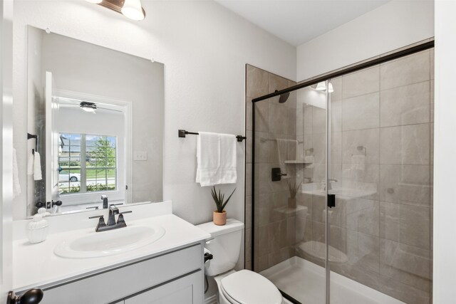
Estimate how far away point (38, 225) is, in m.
1.002
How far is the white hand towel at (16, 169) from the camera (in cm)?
97.0
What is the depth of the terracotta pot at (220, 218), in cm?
163.8
